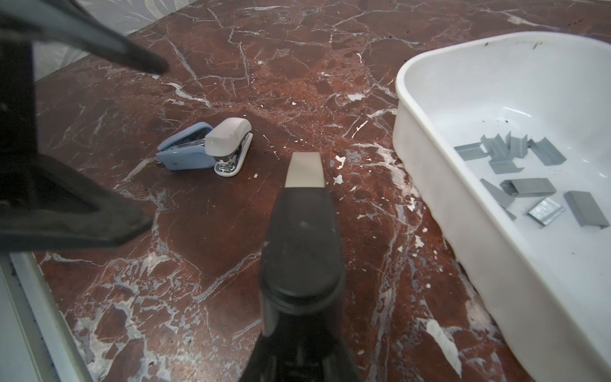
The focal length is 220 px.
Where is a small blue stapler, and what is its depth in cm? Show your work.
Pixel: (185, 154)
Opposite edges: (183, 130), (186, 169)
Apparent span = √((186 - 183)² + (169 - 130)²) = 39 px
True span ≈ 3.9 cm
Depth = focal length · true span / apparent span = 220 · 3.9 / 39 = 22.0 cm
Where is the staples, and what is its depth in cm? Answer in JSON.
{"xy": [525, 179], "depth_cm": 17.4}
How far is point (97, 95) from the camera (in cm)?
34.9
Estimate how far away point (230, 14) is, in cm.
47.9
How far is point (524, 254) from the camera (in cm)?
9.2
